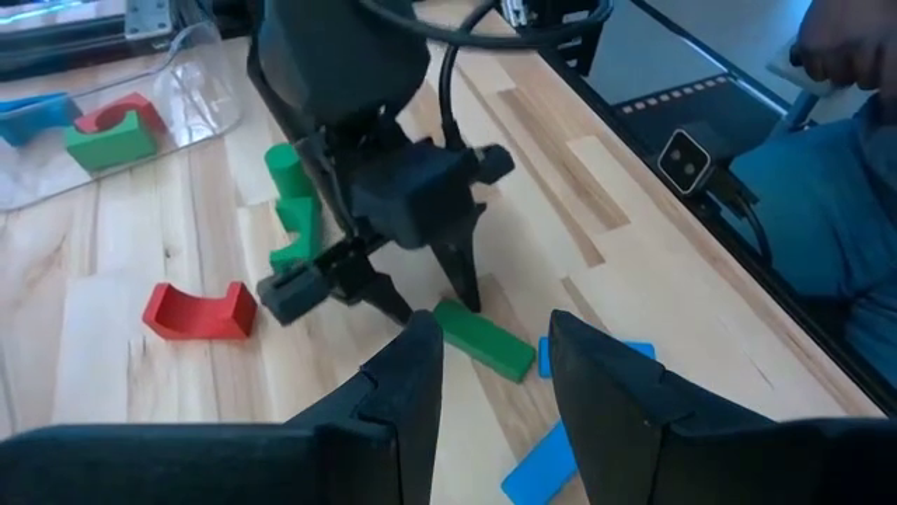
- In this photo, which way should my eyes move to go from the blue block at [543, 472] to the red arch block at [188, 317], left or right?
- left
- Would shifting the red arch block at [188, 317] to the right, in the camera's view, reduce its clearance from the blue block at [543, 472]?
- yes
